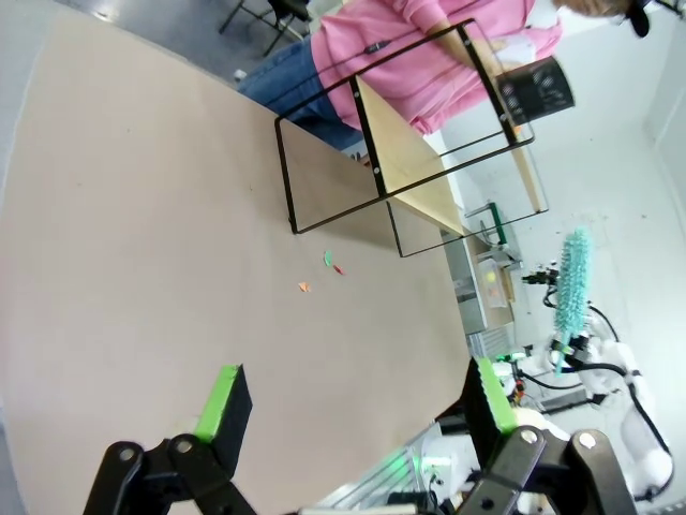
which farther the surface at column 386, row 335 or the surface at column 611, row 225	The surface at column 611, row 225.
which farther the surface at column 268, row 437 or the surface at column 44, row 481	The surface at column 268, row 437.
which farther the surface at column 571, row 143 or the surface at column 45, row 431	The surface at column 571, row 143.
